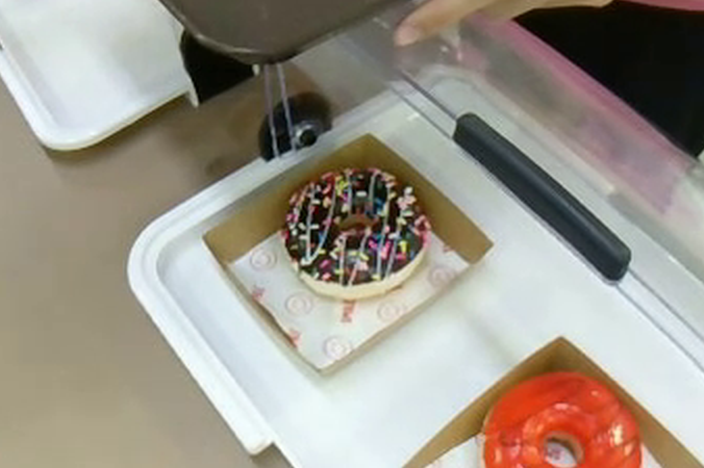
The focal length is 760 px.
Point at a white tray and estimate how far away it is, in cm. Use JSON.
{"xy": [86, 59], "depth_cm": 61.8}
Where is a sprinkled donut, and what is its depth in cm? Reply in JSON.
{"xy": [355, 225], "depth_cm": 47.7}
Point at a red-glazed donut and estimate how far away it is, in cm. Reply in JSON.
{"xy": [573, 410], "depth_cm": 40.8}
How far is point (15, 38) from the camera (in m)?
0.642
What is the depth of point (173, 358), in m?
0.475
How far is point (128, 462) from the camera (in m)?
0.440
